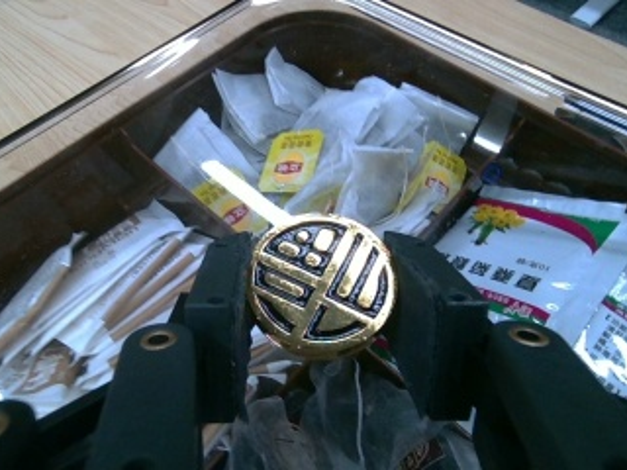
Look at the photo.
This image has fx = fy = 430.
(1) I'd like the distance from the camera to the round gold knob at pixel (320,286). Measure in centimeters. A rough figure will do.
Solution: 9
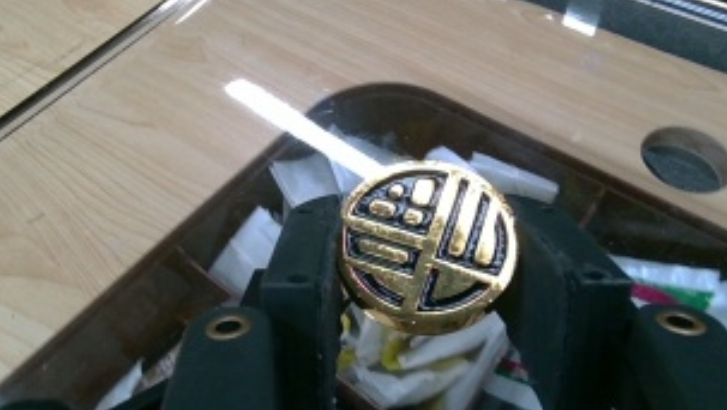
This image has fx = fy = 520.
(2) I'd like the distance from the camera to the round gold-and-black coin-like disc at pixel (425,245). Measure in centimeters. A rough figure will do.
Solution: 8
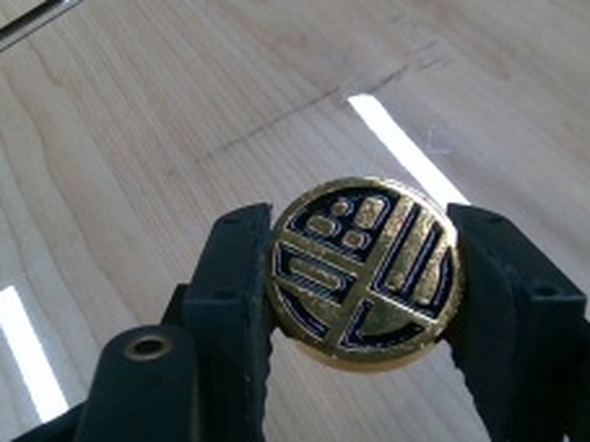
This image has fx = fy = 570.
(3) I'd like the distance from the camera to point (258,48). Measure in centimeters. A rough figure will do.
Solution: 24
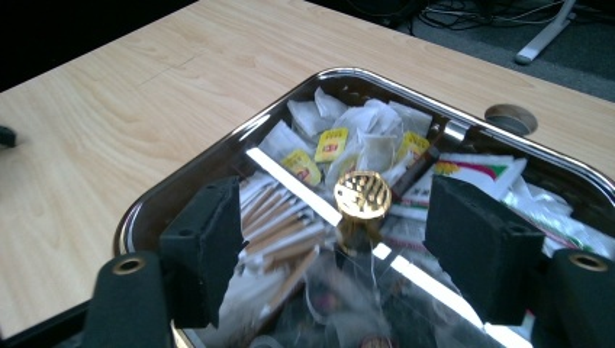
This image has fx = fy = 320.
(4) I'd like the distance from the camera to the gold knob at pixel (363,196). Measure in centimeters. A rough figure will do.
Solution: 19
